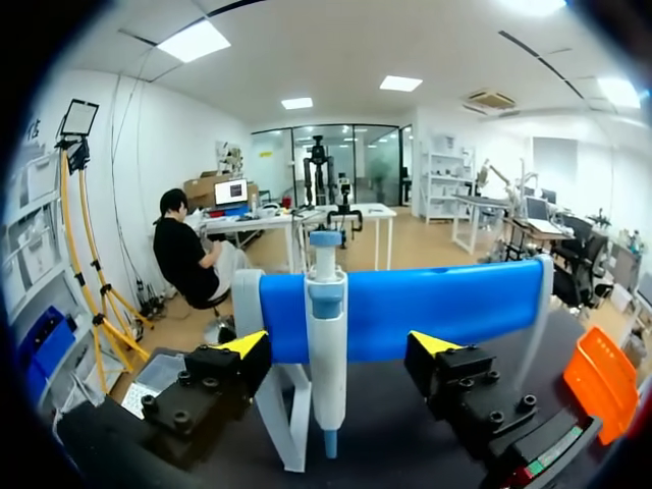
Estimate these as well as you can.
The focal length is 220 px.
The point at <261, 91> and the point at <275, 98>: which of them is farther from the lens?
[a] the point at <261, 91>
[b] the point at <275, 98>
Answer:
b
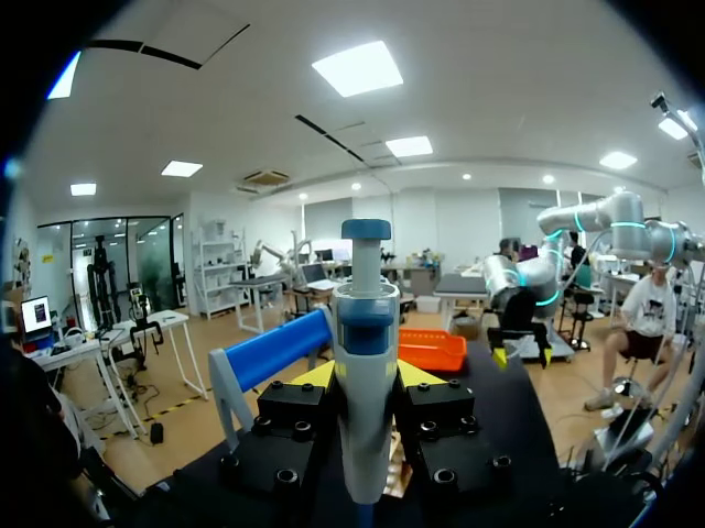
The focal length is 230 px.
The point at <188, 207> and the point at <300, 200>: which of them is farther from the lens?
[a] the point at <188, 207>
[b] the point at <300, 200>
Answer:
b
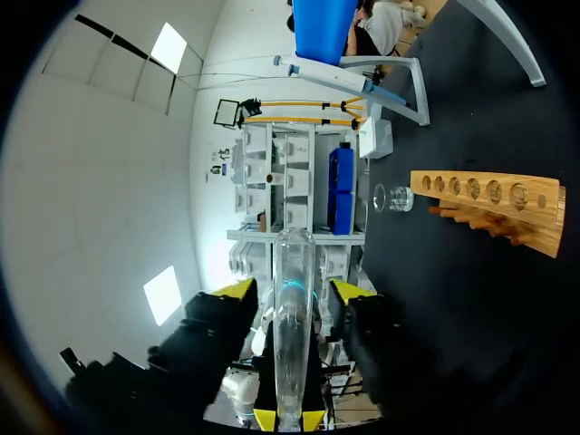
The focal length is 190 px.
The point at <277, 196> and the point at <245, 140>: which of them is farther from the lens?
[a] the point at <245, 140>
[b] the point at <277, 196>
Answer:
b
